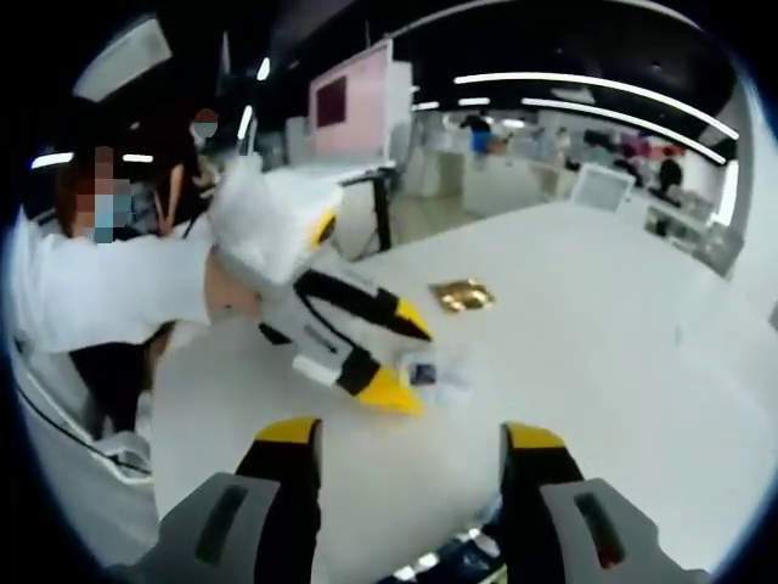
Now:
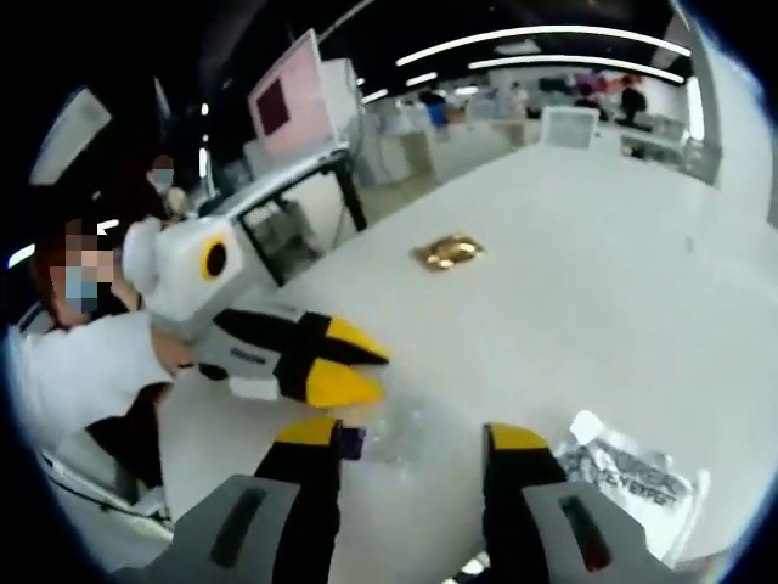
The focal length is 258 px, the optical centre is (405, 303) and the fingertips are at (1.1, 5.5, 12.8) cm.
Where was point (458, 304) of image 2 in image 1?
[462, 347]
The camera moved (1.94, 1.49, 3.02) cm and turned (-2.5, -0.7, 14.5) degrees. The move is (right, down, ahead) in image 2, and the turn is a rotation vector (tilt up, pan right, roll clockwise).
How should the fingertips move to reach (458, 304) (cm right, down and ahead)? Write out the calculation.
In image 1: (462, 347)
Lens distortion: small
Without the rotation = (462, 347) rotated by (2.5, 0.7, -14.5) degrees = (473, 320)
Shift in y = 320 - 304 = 16 px
Pixels from centre = 320 - 303 = 17 px
Depth = (focal length × move down - pixels from centre × move ahead) / shift = (258 × 1.49 - 17 × 3.02) / 16 = (384.42 - 51.34) / 16 = 333.08 / 16 = 20.8 cm
Right of the camera = (x - centre x) × depth / focal length = (458 - 405) × 20.8 / 258 = 4.3 cm
Down from the camera = (y - centre y) × depth / focal length = (304 - 303) × 20.8 / 258 = 0.1 cm
Offset = (right, down, depth) - fingertips = (4.3, 0.1, 20.8) - (1.1, 5.5, 12.8) = (3.2, -5.4, 8.0) cm
Between the fingers? no
